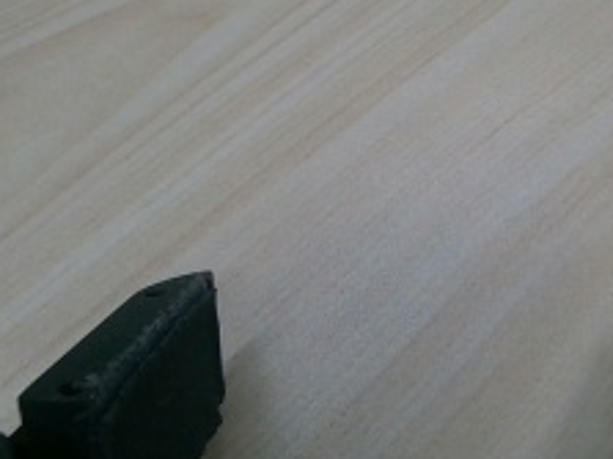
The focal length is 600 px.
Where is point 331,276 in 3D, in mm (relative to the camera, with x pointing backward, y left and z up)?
(-116, -5, -9)

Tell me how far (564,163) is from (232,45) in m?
0.085

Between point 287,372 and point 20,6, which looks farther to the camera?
point 20,6

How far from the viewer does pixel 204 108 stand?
5.66 inches

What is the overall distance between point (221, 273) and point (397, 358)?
39mm

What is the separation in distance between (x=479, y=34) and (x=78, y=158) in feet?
0.319

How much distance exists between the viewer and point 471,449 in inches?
3.77

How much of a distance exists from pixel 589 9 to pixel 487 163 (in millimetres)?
57

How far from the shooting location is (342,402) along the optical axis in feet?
0.340

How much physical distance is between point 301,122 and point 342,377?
0.197 ft

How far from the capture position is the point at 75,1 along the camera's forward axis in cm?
17.0

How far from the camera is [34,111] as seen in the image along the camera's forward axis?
151 millimetres

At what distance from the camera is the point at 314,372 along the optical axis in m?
0.107

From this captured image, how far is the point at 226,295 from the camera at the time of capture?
118mm

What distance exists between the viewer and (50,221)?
5.25 inches

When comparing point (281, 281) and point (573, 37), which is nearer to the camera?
point (281, 281)

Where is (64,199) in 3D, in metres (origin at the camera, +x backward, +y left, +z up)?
(-0.136, 0.050, 0.006)

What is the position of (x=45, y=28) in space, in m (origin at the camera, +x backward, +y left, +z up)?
(-0.166, 0.064, 0.050)

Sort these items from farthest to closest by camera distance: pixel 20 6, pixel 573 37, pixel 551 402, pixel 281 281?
pixel 20 6, pixel 573 37, pixel 281 281, pixel 551 402

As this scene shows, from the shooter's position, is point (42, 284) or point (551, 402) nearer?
point (551, 402)

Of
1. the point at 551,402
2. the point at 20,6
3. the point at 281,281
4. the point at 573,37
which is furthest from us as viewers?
the point at 20,6

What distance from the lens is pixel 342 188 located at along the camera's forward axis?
12.7 centimetres
